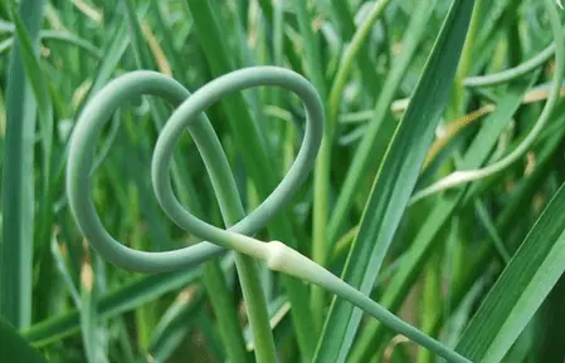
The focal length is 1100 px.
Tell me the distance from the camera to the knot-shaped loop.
34.2 cm

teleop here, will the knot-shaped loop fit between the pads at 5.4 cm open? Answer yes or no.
No

